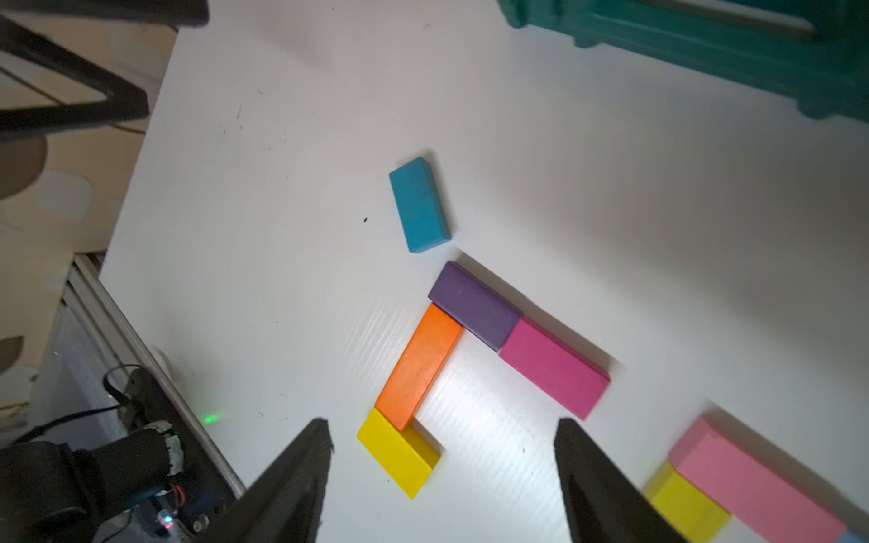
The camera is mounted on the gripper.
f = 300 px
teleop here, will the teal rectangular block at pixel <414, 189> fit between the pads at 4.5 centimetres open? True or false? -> true
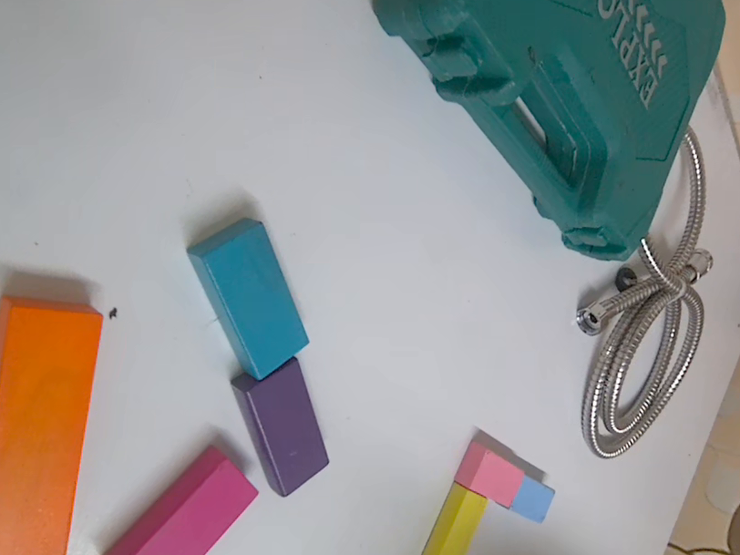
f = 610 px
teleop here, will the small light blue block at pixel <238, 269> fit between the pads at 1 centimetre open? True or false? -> false
